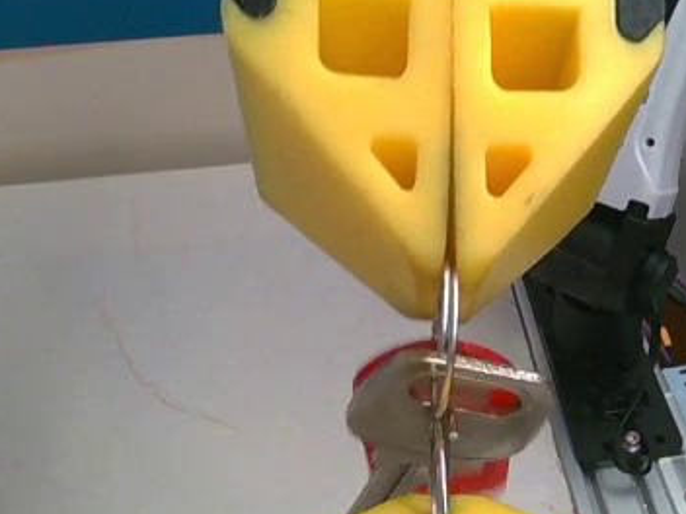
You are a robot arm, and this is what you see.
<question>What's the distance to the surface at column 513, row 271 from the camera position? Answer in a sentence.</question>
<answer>The camera is separated from the surface at column 513, row 271 by 8.8 cm.</answer>
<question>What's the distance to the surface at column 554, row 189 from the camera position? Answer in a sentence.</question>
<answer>The camera is separated from the surface at column 554, row 189 by 8.2 cm.</answer>
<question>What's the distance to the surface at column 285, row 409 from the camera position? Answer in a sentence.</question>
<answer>The camera is separated from the surface at column 285, row 409 by 54.6 cm.</answer>
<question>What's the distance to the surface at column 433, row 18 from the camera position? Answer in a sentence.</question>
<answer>The camera is separated from the surface at column 433, row 18 by 8.3 cm.</answer>
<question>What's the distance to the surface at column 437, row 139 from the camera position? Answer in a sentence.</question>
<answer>The camera is separated from the surface at column 437, row 139 by 8.2 cm.</answer>
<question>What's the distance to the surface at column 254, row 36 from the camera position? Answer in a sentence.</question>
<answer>The camera is separated from the surface at column 254, row 36 by 8.4 cm.</answer>
